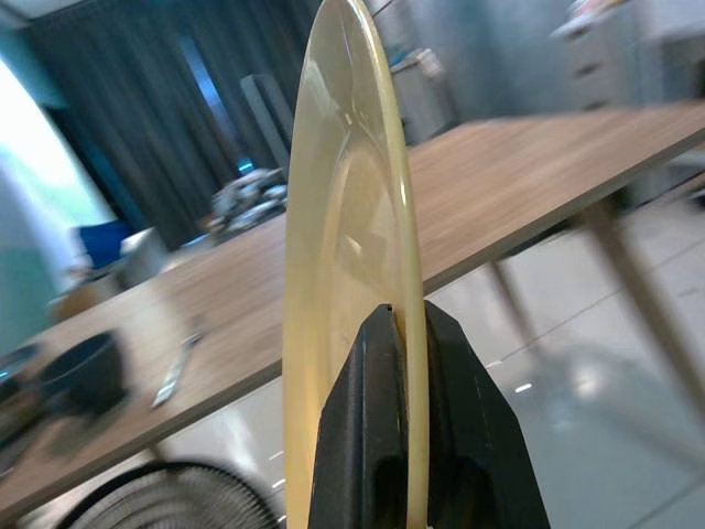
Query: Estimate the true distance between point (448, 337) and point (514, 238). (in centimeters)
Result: 36.7 centimeters
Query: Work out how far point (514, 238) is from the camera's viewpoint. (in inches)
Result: 16.6 inches
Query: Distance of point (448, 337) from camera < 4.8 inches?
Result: Yes
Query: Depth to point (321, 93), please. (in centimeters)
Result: 16.0 centimeters
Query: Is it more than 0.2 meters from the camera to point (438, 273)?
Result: Yes
